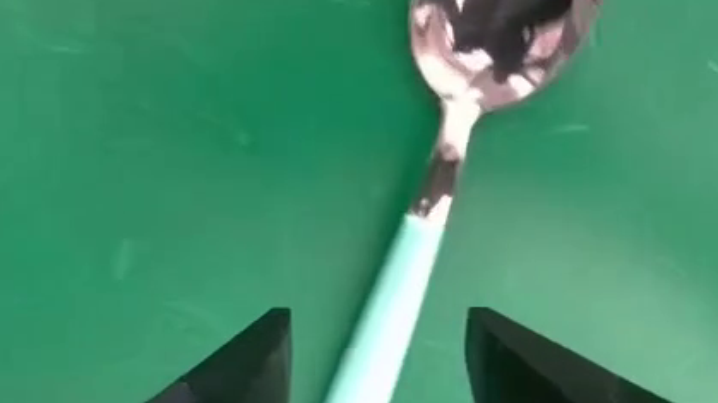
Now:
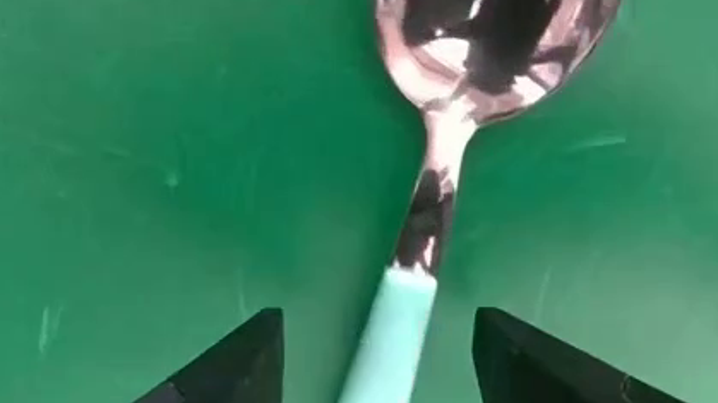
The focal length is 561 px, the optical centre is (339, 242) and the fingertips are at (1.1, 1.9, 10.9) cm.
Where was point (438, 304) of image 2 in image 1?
[442, 250]
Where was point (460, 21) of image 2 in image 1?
[474, 31]
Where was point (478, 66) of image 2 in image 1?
[486, 65]
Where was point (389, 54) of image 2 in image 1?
[419, 51]
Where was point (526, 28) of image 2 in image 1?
[522, 38]
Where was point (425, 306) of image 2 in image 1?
[433, 247]
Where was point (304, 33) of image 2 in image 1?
[357, 33]
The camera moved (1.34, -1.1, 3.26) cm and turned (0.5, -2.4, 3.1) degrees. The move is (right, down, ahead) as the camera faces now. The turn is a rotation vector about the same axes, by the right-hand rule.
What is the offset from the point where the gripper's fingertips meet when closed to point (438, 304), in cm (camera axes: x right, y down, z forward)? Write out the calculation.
Same point in image 1: (442, 250)
Lens distortion: small
With the camera's turn undone = (442, 250) rotated by (-0.5, 2.4, -3.1) degrees = (467, 249)
Shift in y = 249 - 304 = -55 px
Pixels from centre = 249 - 242 = 7 px
Depth = (focal length * move down - pixels from centre * move ahead) / shift = (561 * (-1.1) - 7 * 3.26) / (-55) = (-617.1 - 22.82) / (-55) = -639.92 / (-55) = 11.6 cm
Right of the camera = (x - centre x) * depth / focal length = (438 - 339) * 11.6 / 561 = 2.0 cm
Down from the camera = (y - centre y) * depth / focal length = (304 - 242) * 11.6 / 561 = 1.3 cm
Offset = (right, down, depth) - fingertips = (2.0, 1.3, 11.6) - (1.1, 1.9, 10.9) = (0.9, -0.6, 0.7) cm
Between the fingers? maybe
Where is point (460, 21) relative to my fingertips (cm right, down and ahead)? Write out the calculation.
Same point in image 1: (474, 31)
Lens distortion: small
With the camera's turn undone = (474, 31) rotated by (-0.5, 2.4, -3.1) degrees = (487, 27)
Shift in x = 487 - 460 = 27 px
Pixels from centre = 487 - 339 = 148 px
Depth = (focal length * move right - pixels from centre * move ahead) / shift = (561 * 1.34 - 148 * 3.26) / 27 = (751.74 - 482.48) / 27 = 269.26 / 27 = 10.0 cm
Right of the camera = (x - centre x) * depth / focal length = (460 - 339) * 10.0 / 561 = 2.2 cm
Down from the camera = (y - centre y) * depth / focal length = (21 - 242) * 10.0 / 561 = -3.9 cm
Offset = (right, down, depth) - fingertips = (2.2, -3.9, 10.0) - (1.1, 1.9, 10.9) = (1.1, -5.8, -0.9) cm
Between the fingers? no
